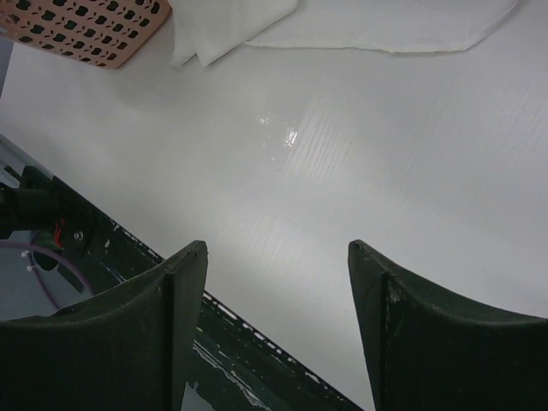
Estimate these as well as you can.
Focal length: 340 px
depth of point (430, 134)	11 inches
camera-to-point (104, 246) distance	19 inches
which nearer point (207, 157) vs point (358, 97)	point (358, 97)
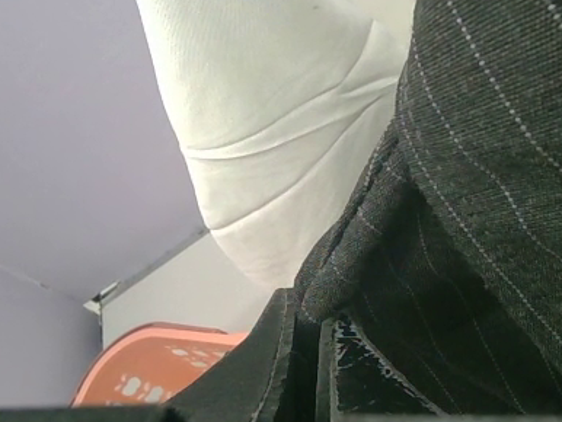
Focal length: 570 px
depth of point (222, 93)	8 inches
camera-to-point (90, 393) distance	18 inches
which nearer point (465, 28) vs point (232, 144)	point (465, 28)
